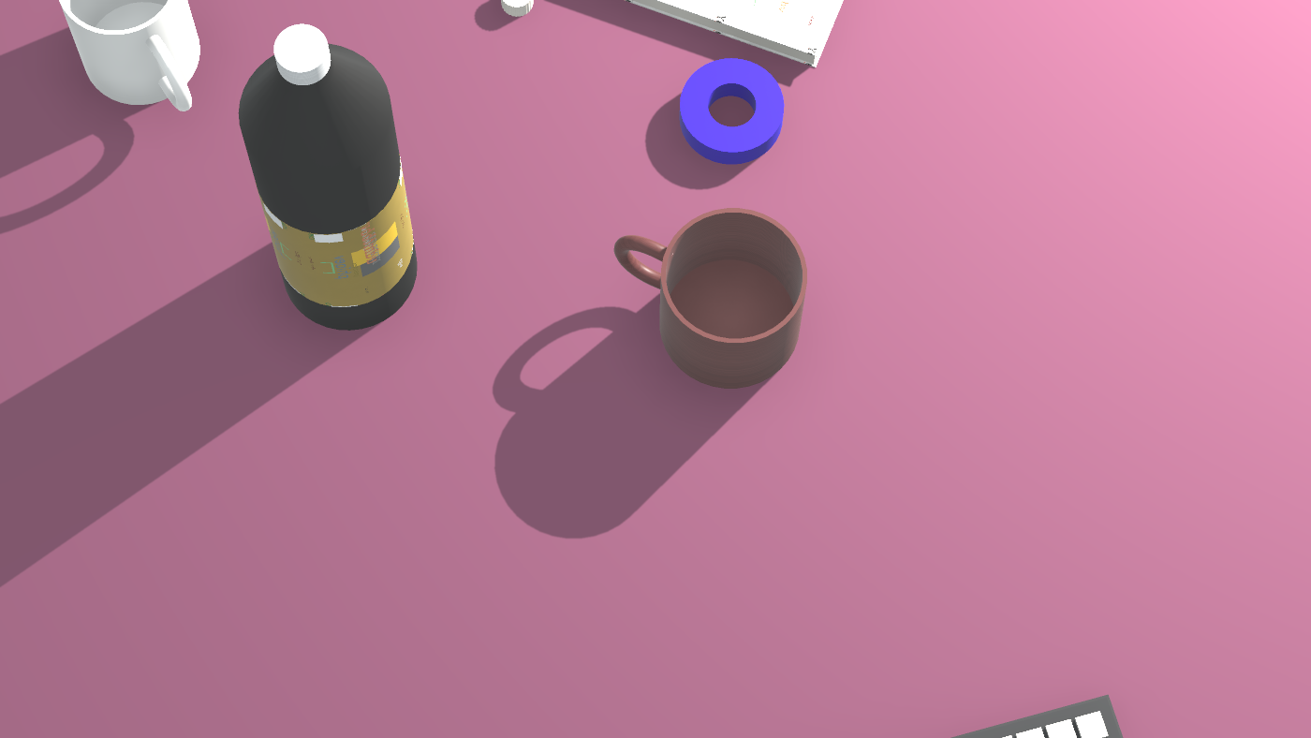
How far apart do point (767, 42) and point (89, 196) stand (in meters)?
0.46

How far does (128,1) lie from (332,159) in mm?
368

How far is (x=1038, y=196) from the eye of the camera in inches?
75.65

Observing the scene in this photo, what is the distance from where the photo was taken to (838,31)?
6.442 ft

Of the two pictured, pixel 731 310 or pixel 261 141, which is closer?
pixel 261 141

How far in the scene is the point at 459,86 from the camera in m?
1.95

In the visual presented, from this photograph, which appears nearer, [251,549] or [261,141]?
[261,141]

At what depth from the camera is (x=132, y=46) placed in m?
1.86

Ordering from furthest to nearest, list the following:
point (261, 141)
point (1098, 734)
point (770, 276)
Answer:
point (770, 276) → point (1098, 734) → point (261, 141)

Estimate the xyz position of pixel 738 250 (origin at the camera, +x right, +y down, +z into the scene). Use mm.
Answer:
(54, -77, 1883)

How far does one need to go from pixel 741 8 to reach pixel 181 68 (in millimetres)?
374

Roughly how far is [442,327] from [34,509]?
283 millimetres

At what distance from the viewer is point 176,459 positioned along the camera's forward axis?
1849mm

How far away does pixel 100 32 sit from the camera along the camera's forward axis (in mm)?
1845

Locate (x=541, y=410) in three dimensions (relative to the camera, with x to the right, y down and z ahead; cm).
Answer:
(-7.3, 2.7, 186.4)

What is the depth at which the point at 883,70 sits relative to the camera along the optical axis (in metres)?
1.95

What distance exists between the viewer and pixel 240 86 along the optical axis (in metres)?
1.94
